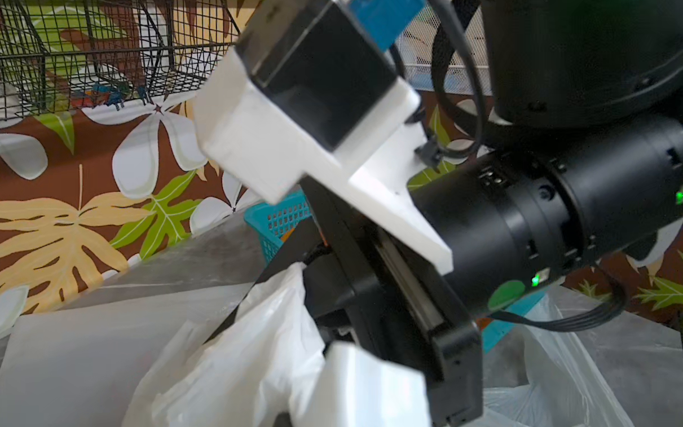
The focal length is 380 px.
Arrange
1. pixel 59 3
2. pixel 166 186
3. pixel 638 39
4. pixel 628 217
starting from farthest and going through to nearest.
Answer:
pixel 166 186, pixel 59 3, pixel 628 217, pixel 638 39

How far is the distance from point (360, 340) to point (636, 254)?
125 mm

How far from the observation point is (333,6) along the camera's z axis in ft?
0.25

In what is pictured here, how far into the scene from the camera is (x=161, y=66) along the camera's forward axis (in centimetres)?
52.3

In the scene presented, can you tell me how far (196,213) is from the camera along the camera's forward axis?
70.0cm

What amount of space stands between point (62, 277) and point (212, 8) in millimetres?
454

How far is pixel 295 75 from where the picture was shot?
3.13 inches

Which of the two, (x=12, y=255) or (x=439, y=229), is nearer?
(x=439, y=229)

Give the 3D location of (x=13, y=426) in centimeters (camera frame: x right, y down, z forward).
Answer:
(-31.7, 19.2, 32.2)

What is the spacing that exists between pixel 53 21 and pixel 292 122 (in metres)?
0.50

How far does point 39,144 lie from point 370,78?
525 millimetres

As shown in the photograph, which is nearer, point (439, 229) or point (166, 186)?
point (439, 229)

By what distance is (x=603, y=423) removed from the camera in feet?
1.23

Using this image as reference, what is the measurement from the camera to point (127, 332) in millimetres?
426

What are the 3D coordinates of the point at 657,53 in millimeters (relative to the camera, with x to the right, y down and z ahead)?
(89, -43, 123)

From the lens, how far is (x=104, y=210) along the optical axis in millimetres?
537

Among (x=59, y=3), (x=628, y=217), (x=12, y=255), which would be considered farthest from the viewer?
(x=12, y=255)

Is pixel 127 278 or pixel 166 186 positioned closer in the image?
pixel 127 278

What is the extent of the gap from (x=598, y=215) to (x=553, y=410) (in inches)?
14.38

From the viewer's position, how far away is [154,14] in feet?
1.68

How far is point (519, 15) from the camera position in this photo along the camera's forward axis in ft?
0.42

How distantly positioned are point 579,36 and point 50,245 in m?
0.60

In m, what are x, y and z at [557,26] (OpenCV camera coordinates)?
(0.063, -0.052, 0.123)
